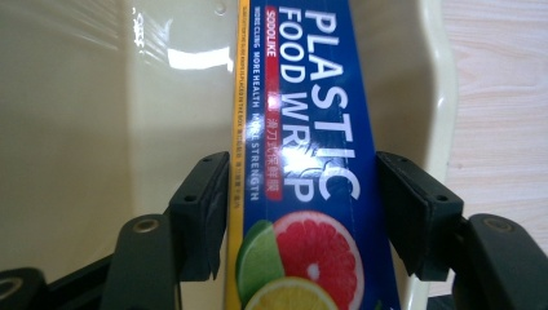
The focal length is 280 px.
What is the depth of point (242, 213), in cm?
8.1
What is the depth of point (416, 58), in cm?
10.3
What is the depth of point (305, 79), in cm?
10.0
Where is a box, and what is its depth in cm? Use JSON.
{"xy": [309, 248], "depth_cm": 8.0}
